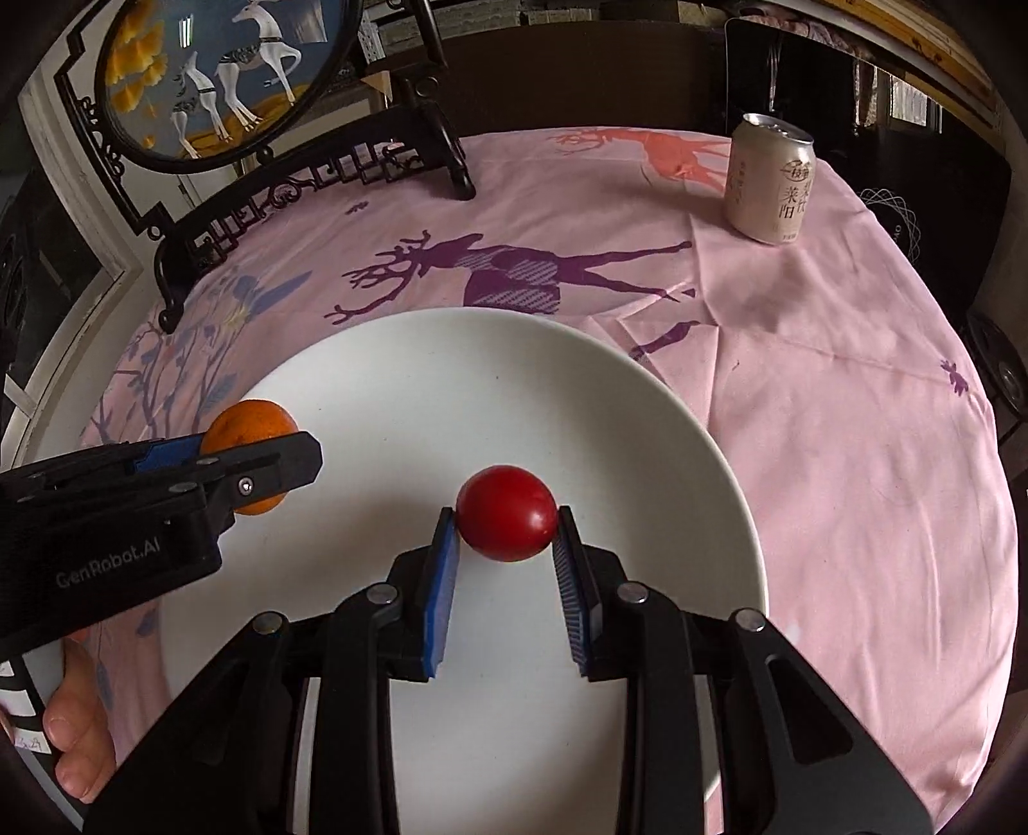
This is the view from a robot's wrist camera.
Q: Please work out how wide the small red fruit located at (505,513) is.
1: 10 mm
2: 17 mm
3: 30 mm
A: 3
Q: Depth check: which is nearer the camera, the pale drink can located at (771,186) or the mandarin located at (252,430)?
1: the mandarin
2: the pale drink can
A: 1
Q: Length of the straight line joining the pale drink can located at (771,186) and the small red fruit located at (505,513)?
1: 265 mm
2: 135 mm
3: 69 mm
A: 1
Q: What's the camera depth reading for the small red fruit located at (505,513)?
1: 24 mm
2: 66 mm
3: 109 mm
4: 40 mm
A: 3
